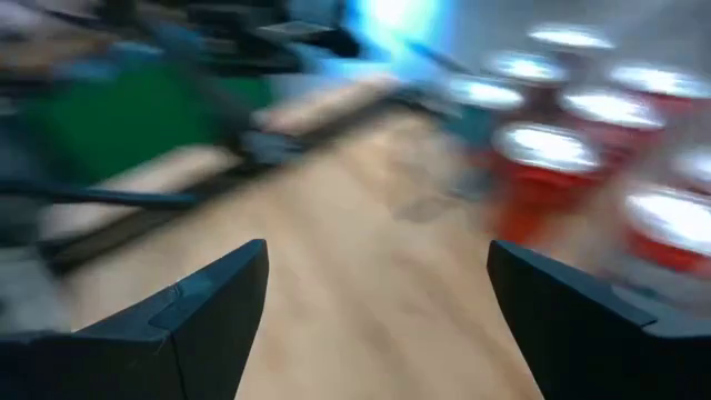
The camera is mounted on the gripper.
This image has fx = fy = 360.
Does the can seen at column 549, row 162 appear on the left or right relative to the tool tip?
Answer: right
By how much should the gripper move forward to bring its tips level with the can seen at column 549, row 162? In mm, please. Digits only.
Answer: 185
